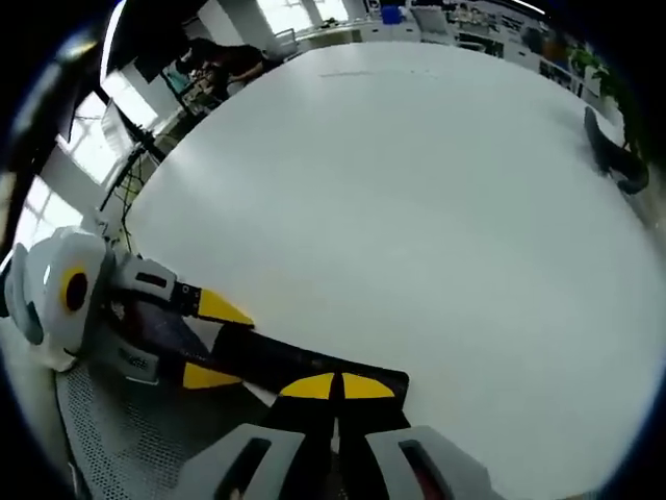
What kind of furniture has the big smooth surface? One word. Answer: Table
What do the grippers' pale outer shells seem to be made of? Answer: They seem to be made of plastic.
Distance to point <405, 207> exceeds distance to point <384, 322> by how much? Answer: About 31 millimetres further away.
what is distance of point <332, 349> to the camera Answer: Estimated at 149 millimetres.
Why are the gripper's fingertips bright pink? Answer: They aren't pink; they're yellow and black.
